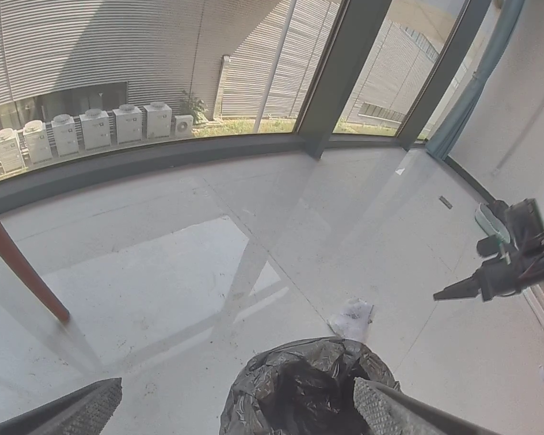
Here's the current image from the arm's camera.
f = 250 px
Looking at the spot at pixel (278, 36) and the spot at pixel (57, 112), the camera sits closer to the spot at pixel (57, 112).
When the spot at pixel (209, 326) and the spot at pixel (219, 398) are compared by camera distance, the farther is the spot at pixel (209, 326).
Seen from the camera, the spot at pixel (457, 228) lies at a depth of 56.3 inches.
